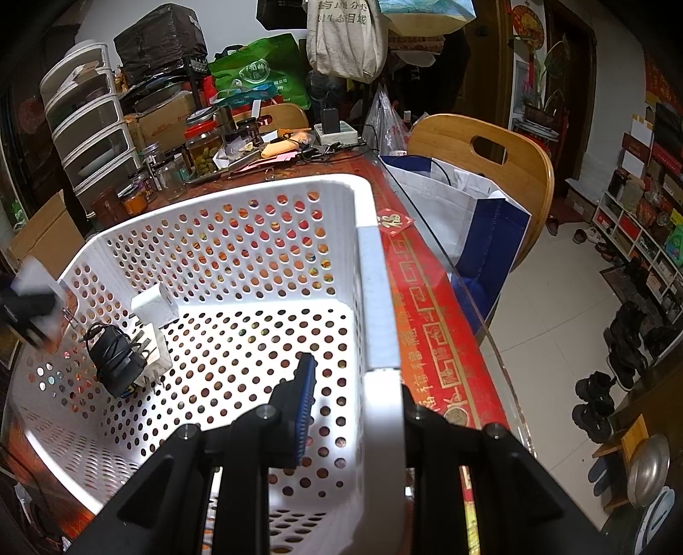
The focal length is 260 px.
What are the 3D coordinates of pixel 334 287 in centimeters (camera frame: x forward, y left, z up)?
(22.7, 0.2, 0.5)

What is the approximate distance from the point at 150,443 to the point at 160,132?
1.11 metres

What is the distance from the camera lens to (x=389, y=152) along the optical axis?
2.255 feet

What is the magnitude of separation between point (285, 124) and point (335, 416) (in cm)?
103.0

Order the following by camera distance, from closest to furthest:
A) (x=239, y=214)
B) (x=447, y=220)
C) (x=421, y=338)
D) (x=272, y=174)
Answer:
1. (x=239, y=214)
2. (x=421, y=338)
3. (x=447, y=220)
4. (x=272, y=174)

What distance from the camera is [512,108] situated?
3.988 ft

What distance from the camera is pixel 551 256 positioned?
129.6 centimetres

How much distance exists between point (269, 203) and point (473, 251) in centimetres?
41.4

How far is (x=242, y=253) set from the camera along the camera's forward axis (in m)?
0.21

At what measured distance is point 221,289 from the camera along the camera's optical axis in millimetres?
235

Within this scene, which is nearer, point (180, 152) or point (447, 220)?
point (447, 220)

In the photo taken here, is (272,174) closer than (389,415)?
No

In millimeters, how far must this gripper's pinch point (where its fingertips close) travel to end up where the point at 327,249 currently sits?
104

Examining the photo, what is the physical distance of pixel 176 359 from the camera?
0.711ft

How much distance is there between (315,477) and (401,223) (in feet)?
1.03

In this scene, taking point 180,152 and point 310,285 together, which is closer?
point 310,285

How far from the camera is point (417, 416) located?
75mm

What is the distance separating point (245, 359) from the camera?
0.21 metres

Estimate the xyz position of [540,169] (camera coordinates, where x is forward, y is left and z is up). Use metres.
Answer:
(0.306, -0.343, 0.210)

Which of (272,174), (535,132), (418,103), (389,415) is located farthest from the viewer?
(535,132)

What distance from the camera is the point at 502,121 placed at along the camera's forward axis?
51.31 inches

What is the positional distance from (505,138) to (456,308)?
1.335ft

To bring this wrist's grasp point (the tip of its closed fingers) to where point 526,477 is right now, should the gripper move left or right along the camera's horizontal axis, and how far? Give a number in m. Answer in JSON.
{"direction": "right", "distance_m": 0.052}

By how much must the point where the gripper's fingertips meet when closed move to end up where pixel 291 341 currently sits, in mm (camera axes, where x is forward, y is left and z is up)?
(86, 40, -4)

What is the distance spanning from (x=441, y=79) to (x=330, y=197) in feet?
3.15

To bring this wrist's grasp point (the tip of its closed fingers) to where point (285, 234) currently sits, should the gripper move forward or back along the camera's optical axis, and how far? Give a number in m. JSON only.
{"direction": "forward", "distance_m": 0.065}

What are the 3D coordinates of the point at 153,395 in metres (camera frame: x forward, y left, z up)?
(0.188, 0.174, -0.097)
